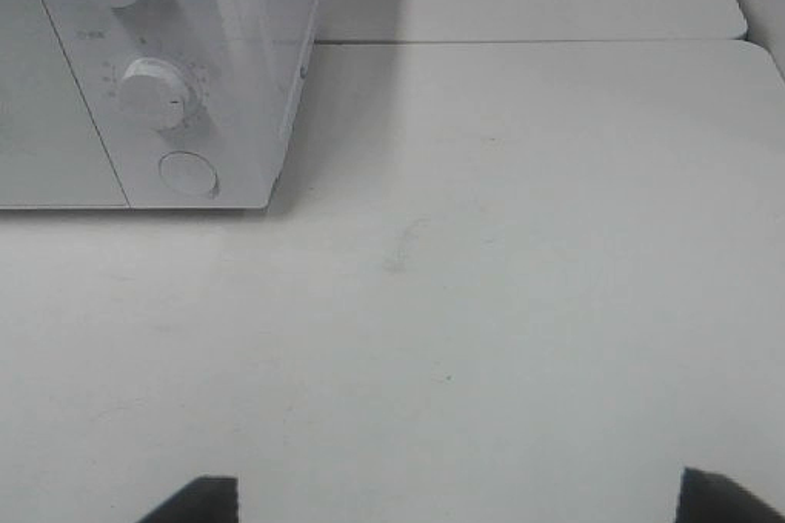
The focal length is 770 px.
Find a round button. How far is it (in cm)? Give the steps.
Position in the image: (187, 174)
Opposite edges: (159, 166), (217, 180)
Span in pixels = sqrt((217 - 159)^2 + (180 - 166)^2) = 60 px
Real span ≈ 3.6 cm
Depth = focal length * real span / span in pixels = 770 * 3.6 / 60 = 46.2 cm
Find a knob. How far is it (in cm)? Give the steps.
Position in the image: (156, 97)
Opposite edges: (131, 118), (179, 70)
Span in pixels = sqrt((179 - 131)^2 + (118 - 70)^2) = 68 px
Real span ≈ 4.0 cm
Depth = focal length * real span / span in pixels = 770 * 4.0 / 68 = 45.3 cm
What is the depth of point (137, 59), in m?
0.434
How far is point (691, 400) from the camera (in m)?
0.432
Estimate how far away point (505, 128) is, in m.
0.600
